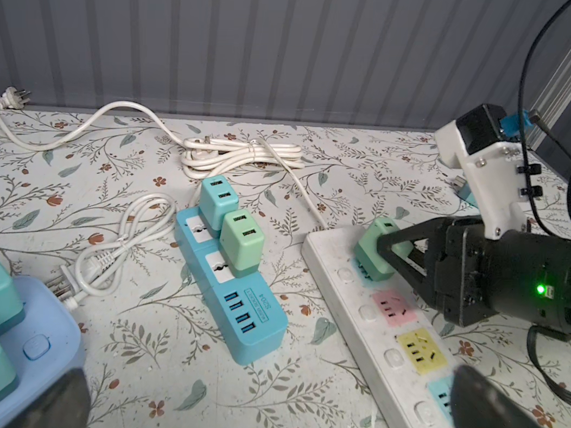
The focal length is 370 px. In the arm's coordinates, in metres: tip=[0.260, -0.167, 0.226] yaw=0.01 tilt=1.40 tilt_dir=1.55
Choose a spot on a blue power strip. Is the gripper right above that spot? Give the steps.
Blue power strip: pixel (248, 313)
Spot straight below the gripper: below the image
Gap right in the image ≈ 0.018 m
Gap up in the image ≈ 0.147 m
Image right, in the arm's axes = (cos(yaw), sin(yaw)) = (cos(0.01), sin(0.01)) = (1.000, 0.010)
Image up, in the arm's axes = (-sin(yaw), cos(yaw)) = (-0.010, 1.000)
Move = gap right × image right + gap up × image up = 0.018 × (1.000, 0.010) + 0.147 × (-0.010, 1.000) = (0.017, 0.147) m
Goal = tip + move = (0.260, -0.167) + (0.017, 0.147) = (0.277, -0.020) m
Distance to move = √(0.017² + 0.147²) = 0.148 m
Lined up (within 0.02 m)? 0.148 ≥ 0.02, so no
